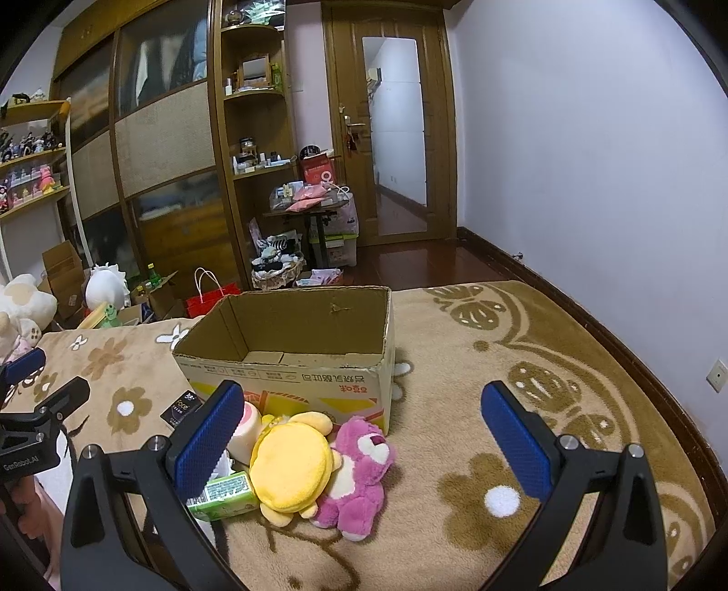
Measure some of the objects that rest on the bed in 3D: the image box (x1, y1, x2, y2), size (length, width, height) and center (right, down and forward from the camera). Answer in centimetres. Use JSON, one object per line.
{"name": "purple plush bear", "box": [311, 416, 395, 541], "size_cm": [10.7, 5.6, 5.5], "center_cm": [-0.6, 16.8, 21.1]}
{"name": "yellow plush toy", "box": [249, 412, 342, 527], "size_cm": [10.0, 8.3, 6.8], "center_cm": [-6.0, 16.5, 21.5]}

